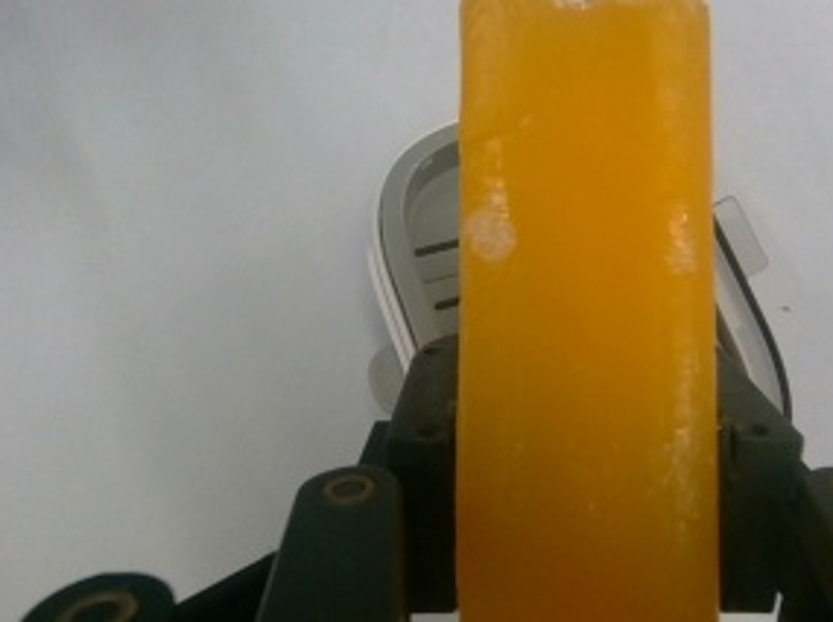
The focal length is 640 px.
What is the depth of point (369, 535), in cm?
6.5
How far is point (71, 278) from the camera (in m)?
0.218
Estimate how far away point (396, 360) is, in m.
0.212
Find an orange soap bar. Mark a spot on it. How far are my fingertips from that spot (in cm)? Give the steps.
Where the fingertips would meet: pixel (560, 387), depth ≈ 11.2 cm
Orange soap bar: pixel (586, 471), depth ≈ 6.9 cm
Forward = object depth − fingertip depth = 6.9 − 11.2 = -4.3 cm
Right of the fingertips ≈ -0.1 cm
Down from the fingertips ≈ 0.7 cm
Straight-line distance = √(forward² + right² + down²) = √((-4.3)² + (-0.1)² + 0.7²) = 4.4 cm
